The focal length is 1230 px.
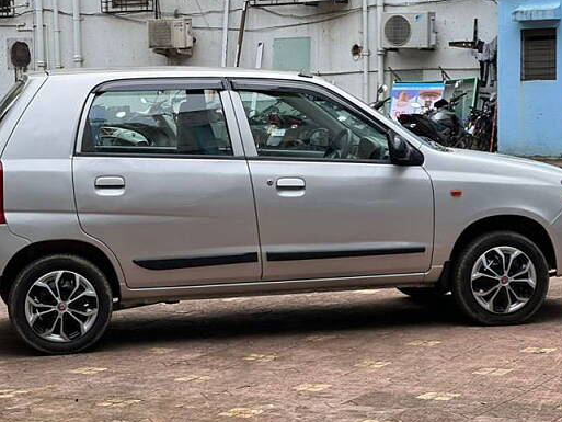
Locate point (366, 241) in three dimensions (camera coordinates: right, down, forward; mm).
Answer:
(517, 186, 7452)

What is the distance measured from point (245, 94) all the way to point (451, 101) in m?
16.1

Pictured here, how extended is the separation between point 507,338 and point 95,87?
287 cm

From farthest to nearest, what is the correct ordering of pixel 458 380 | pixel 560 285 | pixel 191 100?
pixel 560 285 → pixel 191 100 → pixel 458 380

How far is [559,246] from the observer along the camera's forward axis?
7.73 m

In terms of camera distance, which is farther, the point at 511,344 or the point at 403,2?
the point at 403,2

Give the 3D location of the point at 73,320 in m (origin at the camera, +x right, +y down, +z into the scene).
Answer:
(-1.21, 0.64, 7.16)

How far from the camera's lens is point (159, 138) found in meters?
7.32

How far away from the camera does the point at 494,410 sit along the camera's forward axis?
5640mm

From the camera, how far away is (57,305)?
281 inches

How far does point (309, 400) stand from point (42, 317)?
1.94 metres

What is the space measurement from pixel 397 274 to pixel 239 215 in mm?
1068

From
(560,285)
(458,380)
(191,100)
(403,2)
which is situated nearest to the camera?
(458,380)

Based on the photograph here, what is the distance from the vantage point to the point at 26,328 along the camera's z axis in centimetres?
709

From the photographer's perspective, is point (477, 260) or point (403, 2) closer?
point (477, 260)

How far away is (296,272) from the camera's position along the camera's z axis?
24.2 feet

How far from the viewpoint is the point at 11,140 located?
711cm

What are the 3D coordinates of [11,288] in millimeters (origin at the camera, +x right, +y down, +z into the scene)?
(-1548, 447, 7068)

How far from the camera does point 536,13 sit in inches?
826

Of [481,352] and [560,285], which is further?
[560,285]

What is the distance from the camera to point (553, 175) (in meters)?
7.80

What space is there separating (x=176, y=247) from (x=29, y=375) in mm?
1148

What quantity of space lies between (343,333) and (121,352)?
4.56 feet
